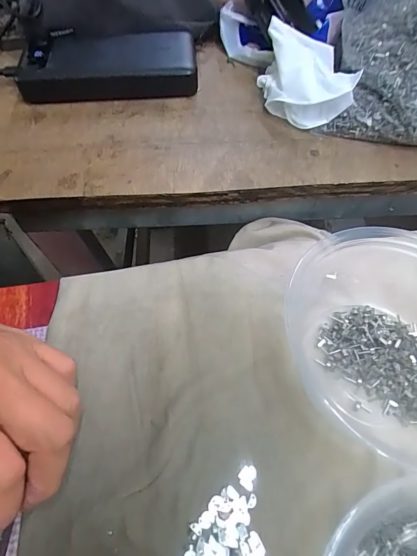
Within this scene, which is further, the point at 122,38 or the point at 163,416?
the point at 122,38

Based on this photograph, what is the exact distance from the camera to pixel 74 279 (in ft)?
0.878

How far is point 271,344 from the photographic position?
0.754 feet

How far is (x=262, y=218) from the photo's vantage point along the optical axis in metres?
0.324

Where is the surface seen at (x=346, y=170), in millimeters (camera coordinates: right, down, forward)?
(104, -81, 276)

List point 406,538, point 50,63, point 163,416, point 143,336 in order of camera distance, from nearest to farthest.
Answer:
point 406,538
point 163,416
point 143,336
point 50,63

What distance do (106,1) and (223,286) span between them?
0.988 ft

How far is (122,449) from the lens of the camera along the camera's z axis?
19.9 cm

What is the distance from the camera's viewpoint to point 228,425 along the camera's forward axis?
20.6 cm

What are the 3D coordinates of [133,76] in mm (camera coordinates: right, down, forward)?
(-64, -170, 308)

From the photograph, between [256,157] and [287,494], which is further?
[256,157]

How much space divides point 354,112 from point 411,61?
0.047 meters

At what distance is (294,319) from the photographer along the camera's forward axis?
0.245 meters

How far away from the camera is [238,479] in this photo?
7.51 inches

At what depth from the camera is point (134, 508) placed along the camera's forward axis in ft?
0.603

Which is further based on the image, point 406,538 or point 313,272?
point 313,272

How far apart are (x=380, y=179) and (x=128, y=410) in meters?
0.239

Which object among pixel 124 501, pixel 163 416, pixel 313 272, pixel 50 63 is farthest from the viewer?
pixel 50 63

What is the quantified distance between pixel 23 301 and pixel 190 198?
14.2 cm

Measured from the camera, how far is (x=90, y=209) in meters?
0.280

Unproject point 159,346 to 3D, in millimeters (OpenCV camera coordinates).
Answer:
(-31, 44, 231)

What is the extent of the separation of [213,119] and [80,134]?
0.113 m

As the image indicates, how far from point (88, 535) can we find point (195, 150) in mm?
260
